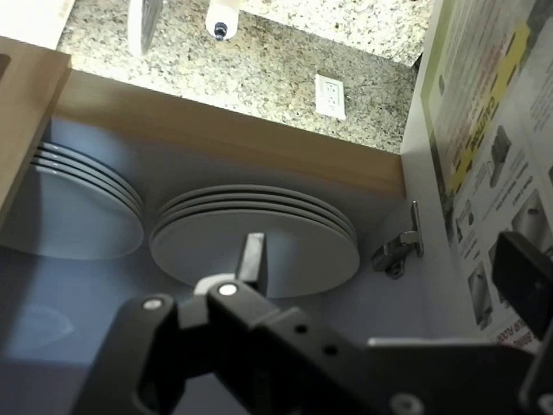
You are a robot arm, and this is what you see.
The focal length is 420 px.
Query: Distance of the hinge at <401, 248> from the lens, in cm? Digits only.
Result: 47.2
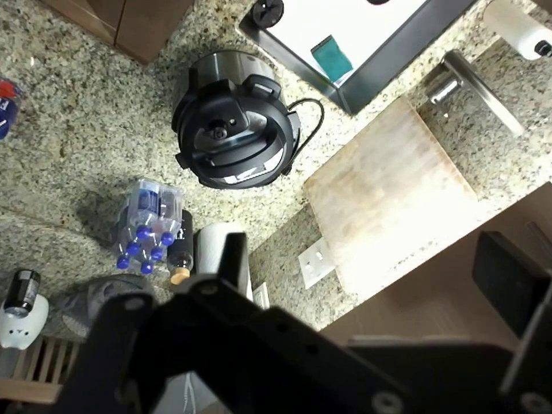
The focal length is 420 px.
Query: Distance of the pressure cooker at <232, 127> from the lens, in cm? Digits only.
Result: 76.7
